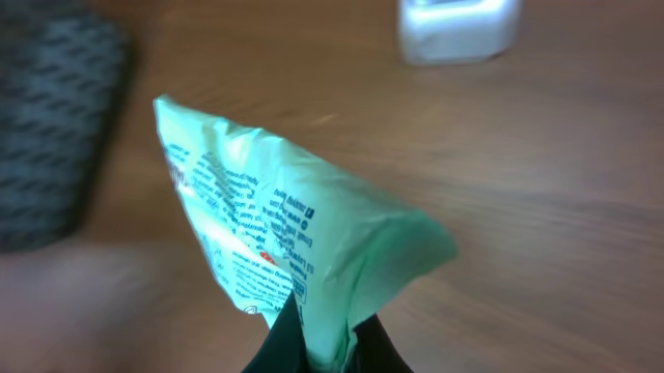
depth from camera for the spot at column 630, row 122
Answer: 29 centimeters.
depth from camera for the spot at column 34, row 300
Answer: 53 centimeters.
depth from camera for the spot at column 645, row 162
Answer: 28 centimeters.
depth from camera for the spot at column 29, row 36
Answer: 39 centimeters.
depth from camera for the spot at column 258, row 19
Answer: 45 centimeters.
